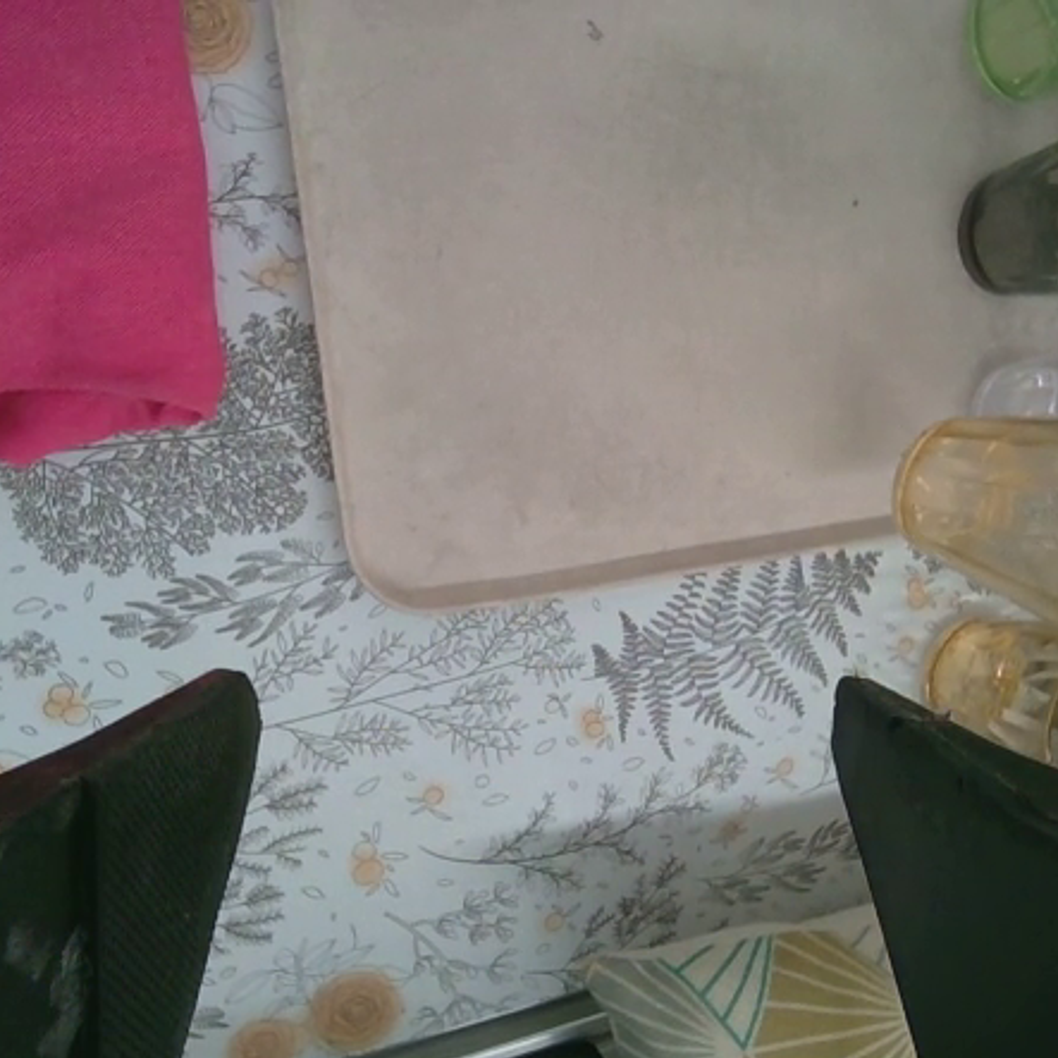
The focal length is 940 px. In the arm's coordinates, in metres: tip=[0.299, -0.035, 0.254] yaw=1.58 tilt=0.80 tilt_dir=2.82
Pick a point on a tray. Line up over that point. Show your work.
Tray: pixel (614, 290)
Where the gripper would land: (359, 554)
Error right in the picture ≈ 0.110 m
Error up in the picture ≈ 0.109 m
Picture right, in the arm's axes = (cos(yaw), sin(yaw)) = (cos(1.58), sin(1.58)) = (-0.009, 1.000)
Picture up, in the arm's axes = (-sin(yaw), cos(yaw)) = (-1.000, -0.009)
Move = error right × picture right + error up × picture up = 0.110 × (-0.009, 1.000) + 0.109 × (-1.000, -0.009) = (-0.110, 0.109) m
Goal = tip + move = (0.299, -0.035) + (-0.110, 0.109) = (0.189, 0.074) m
Length of the move = √((-0.110)² + 0.109²) = 0.155 m
Lined up before the move (within 0.02 m)? 0.155 ≥ 0.02, so no
